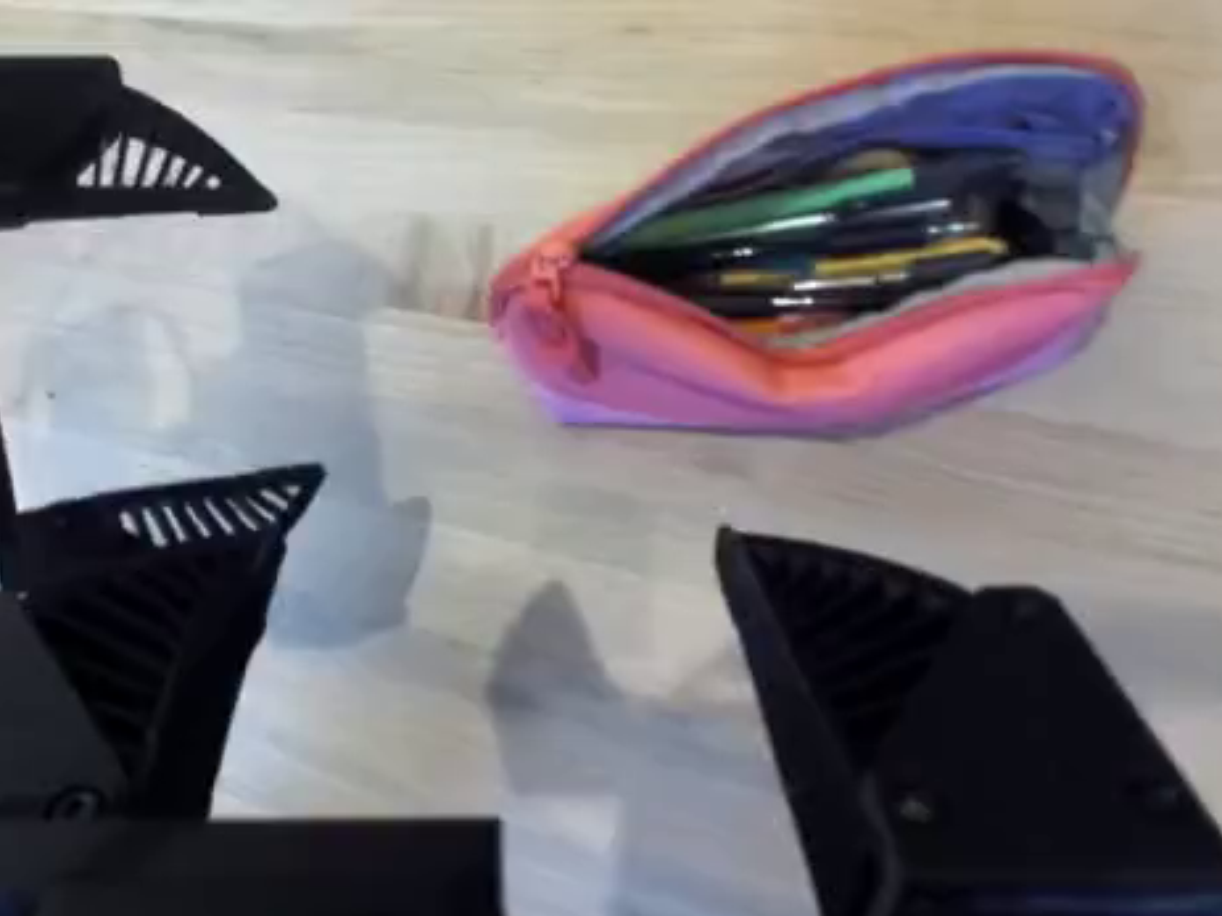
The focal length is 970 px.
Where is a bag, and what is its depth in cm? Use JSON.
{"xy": [632, 357], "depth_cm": 34.6}
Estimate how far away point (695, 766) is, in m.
0.372
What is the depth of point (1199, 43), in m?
0.368
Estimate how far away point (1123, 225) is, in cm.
36.3
